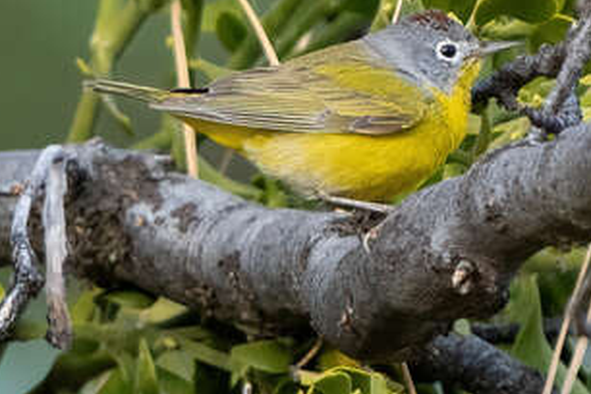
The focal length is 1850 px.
the small songbird seen at [344, 111] distance from the thin twig seen at [176, 6] (cm): 7
the surface at [271, 93] observed depth (cm): 55
measured depth of the small songbird (cm): 57
distance from camera to the surface at [356, 134] (cm): 56
true distance the surface at [356, 134] to the surface at [427, 296] (cm): 17
the surface at [427, 296]-the surface at [439, 134] closer to camera: surface at [427, 296]
the thin twig seen at [176, 6] distance from viewpoint (cm): 51
the surface at [439, 134] → the surface at [271, 93] length (cm): 5
